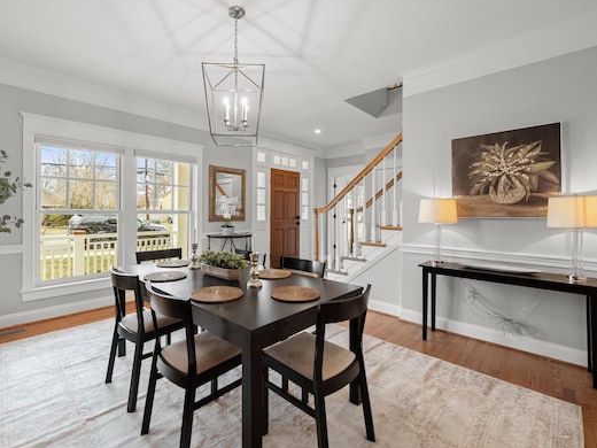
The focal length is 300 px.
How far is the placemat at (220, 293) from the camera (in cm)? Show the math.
Edge pixels: (191, 294), (243, 294)
True span ~ 29.7 cm
Span in pixels = 243 - 191 = 52 px
Distance from the camera = focal length * true span / span in pixels = 300 * 29.7 / 52 = 171.3 cm
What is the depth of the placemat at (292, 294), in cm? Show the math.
Edge pixels: (270, 294), (320, 294)
True span ~ 28.6 cm
Span in pixels = 320 - 270 = 50 px
Distance from the camera = focal length * true span / span in pixels = 300 * 28.6 / 50 = 171.6 cm
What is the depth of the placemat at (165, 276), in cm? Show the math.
Edge pixels: (143, 278), (187, 275)
True span ~ 32.0 cm
Span in pixels = sqrt((187 - 143)**2 + (278 - 275)**2) = 44 px
Distance from the camera = focal length * true span / span in pixels = 300 * 32.0 / 44 = 218.2 cm
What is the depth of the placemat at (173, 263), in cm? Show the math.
Edge pixels: (156, 264), (190, 262)
True span ~ 30.5 cm
Span in pixels = sqrt((190 - 156)**2 + (264 - 262)**2) = 34 px
Distance from the camera = focal length * true span / span in pixels = 300 * 30.5 / 34 = 269.1 cm
